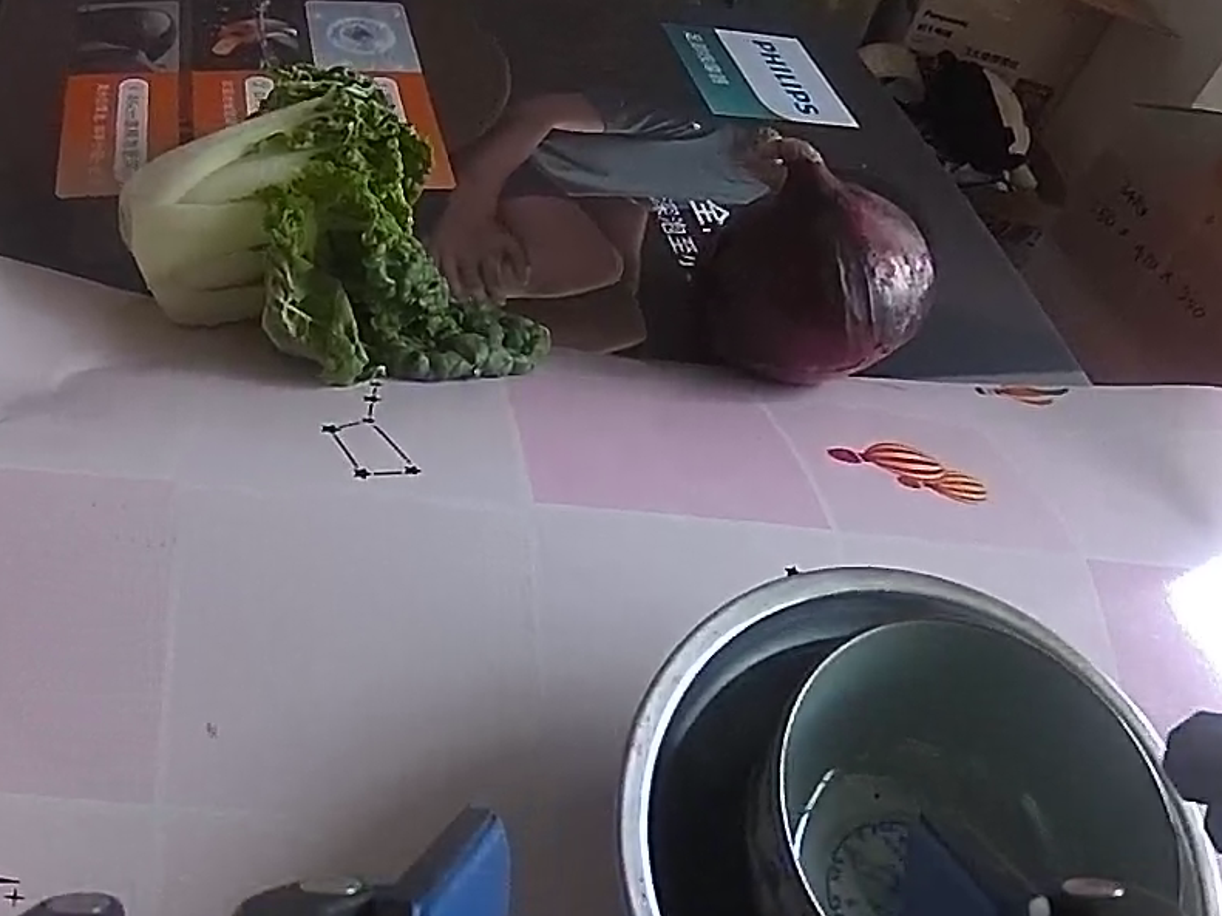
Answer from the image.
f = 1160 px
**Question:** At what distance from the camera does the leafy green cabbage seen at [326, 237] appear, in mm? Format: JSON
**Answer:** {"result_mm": 383}

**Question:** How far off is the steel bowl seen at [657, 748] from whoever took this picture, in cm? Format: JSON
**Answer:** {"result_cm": 26.0}

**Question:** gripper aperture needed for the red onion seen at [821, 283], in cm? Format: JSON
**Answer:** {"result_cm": 9.1}

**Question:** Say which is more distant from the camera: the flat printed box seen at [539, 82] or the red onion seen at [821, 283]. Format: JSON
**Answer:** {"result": "flat printed box"}

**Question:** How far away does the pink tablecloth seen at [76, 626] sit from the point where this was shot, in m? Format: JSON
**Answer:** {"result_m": 0.276}

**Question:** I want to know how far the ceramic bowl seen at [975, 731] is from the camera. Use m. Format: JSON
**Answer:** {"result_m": 0.305}

